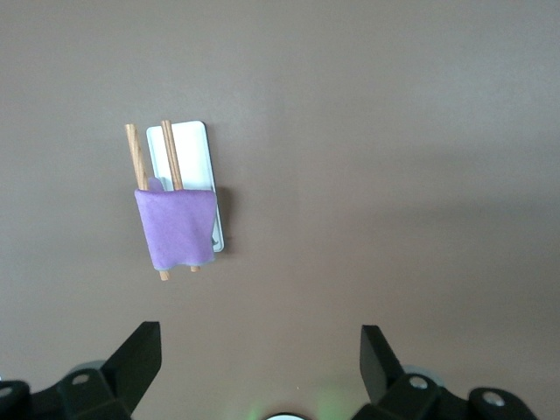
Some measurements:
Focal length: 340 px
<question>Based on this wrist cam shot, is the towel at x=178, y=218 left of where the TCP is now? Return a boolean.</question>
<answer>True</answer>
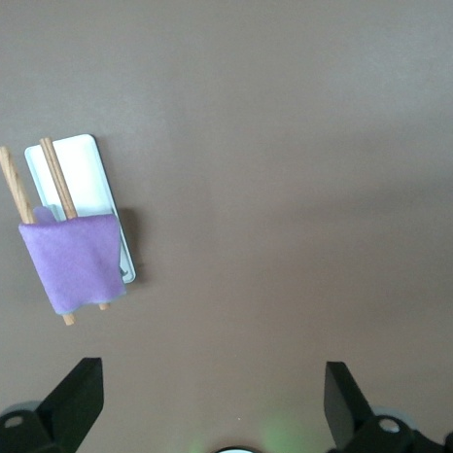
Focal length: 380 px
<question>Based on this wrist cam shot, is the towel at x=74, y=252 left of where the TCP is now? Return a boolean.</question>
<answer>True</answer>
